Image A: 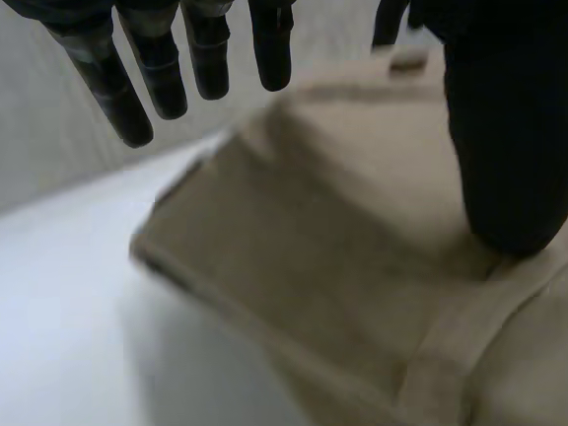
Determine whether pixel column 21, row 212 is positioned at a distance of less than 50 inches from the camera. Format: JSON {"result": true}
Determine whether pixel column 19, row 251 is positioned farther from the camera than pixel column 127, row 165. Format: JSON {"result": false}
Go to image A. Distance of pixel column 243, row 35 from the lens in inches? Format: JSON {"result_in": 26.2}
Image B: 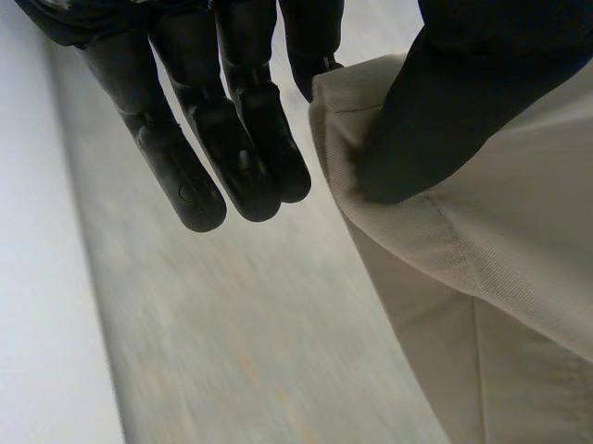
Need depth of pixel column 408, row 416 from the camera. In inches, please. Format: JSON {"result_in": 20.3}
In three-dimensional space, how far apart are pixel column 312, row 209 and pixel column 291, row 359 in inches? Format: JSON {"result_in": 10.5}
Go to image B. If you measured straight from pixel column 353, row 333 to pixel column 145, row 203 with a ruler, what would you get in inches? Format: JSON {"result_in": 19.4}
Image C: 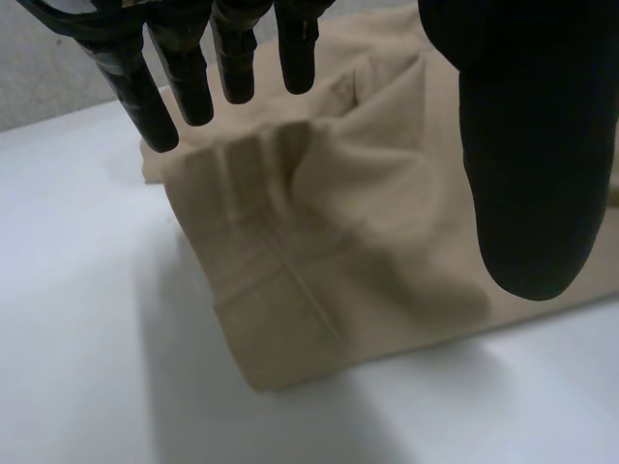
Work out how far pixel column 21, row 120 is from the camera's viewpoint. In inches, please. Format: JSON {"result_in": 23.7}
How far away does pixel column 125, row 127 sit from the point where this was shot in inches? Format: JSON {"result_in": 21.6}
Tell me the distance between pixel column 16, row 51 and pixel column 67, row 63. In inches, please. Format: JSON {"result_in": 2.5}
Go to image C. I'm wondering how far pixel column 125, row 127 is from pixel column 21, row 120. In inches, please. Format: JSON {"result_in": 7.9}
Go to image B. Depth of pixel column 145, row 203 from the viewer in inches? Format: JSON {"result_in": 29.7}
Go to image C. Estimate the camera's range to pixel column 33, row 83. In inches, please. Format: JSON {"result_in": 23.1}
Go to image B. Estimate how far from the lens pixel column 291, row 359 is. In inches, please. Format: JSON {"result_in": 22.6}
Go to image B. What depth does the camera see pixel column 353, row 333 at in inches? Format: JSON {"result_in": 22.6}
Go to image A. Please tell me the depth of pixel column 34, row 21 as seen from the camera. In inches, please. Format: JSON {"result_in": 20.5}
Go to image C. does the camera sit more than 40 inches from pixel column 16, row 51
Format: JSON {"result": false}
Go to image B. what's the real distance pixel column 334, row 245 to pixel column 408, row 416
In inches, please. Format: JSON {"result_in": 11.2}
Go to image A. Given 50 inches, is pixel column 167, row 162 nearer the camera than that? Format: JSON {"result": true}
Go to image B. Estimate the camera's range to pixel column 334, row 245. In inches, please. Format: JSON {"result_in": 25.3}
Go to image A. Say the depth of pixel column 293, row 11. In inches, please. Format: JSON {"result_in": 27.8}
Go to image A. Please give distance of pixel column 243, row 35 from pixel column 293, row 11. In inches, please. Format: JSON {"result_in": 4.4}
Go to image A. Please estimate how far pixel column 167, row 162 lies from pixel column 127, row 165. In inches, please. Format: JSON {"result_in": 2.5}
